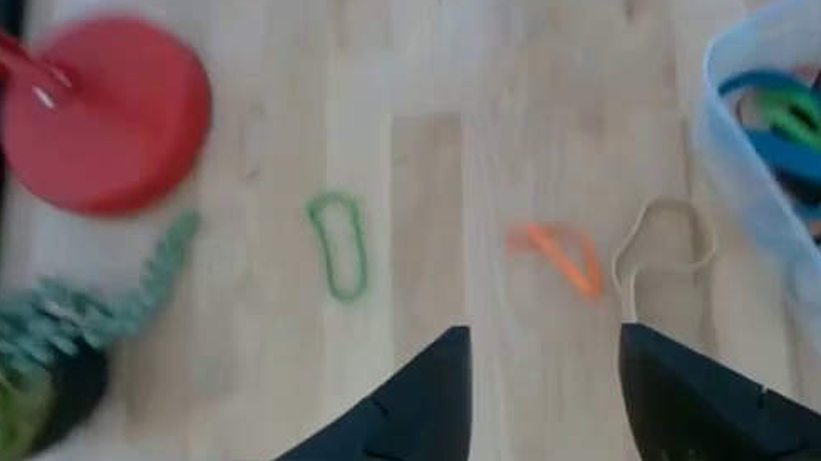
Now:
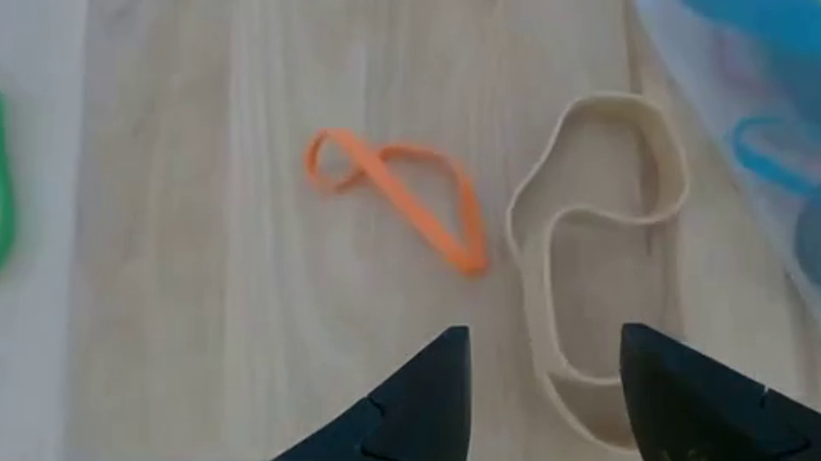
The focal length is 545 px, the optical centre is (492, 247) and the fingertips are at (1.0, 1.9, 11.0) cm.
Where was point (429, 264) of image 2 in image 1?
[569, 293]
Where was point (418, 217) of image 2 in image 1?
[564, 268]
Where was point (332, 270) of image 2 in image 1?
[519, 296]
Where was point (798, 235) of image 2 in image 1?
[788, 275]
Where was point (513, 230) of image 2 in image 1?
[616, 273]
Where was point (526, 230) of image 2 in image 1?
[623, 273]
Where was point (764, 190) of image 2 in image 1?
[765, 246]
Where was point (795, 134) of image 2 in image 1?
[785, 213]
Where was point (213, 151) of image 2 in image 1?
[456, 232]
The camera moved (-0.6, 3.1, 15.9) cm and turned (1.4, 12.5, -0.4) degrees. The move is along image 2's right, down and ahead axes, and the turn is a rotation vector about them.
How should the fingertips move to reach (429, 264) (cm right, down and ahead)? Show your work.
In image 1: (569, 293)
Lens distortion: small
With the camera's turn undone = (569, 293) rotated by (-1.4, -12.5, 0.4) degrees = (449, 306)
Disparity in y = 306 - 264 = 42 px
Pixels from centre = 306 - 247 = 59 px
Depth = (focal length * move down - pixels from centre * move ahead) / disparity = (545 * 3.1 - 59 * 15.9) / 42 = (1689.5 - 938.1) / 42 = 751.4 / 42 = 17.9 cm
Right of the camera = (x - centre x) * depth / focal length = (429 - 492) * 17.9 / 545 = -2.1 cm
Down from the camera = (y - centre y) * depth / focal length = (264 - 247) * 17.9 / 545 = 0.6 cm
Offset = (right, down, depth) - fingertips = (-2.1, 0.6, 17.9) - (1.0, 1.9, 11.0) = (-3.1, -1.3, 6.9) cm
Between the fingers? no
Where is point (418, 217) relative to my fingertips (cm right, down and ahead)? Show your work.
In image 1: (564, 268)
Lens distortion: small
With the camera's turn undone = (564, 268) rotated by (-1.4, -12.5, 0.4) degrees = (444, 281)
Disparity in y = 281 - 217 = 64 px
Pixels from centre = 281 - 247 = 34 px
Depth = (focal length * move down - pixels from centre * move ahead) / disparity = (545 * 3.1 - 34 * 15.9) / 64 = (1689.5 - 540.6) / 64 = 1148.9 / 64 = 18.0 cm
Right of the camera = (x - centre x) * depth / focal length = (418 - 492) * 18.0 / 545 = -2.4 cm
Down from the camera = (y - centre y) * depth / focal length = (217 - 247) * 18.0 / 545 = -1.0 cm
Offset = (right, down, depth) - fingertips = (-2.4, -1.0, 18.0) - (1.0, 1.9, 11.0) = (-3.4, -2.9, 7.0) cm
Between the fingers? no
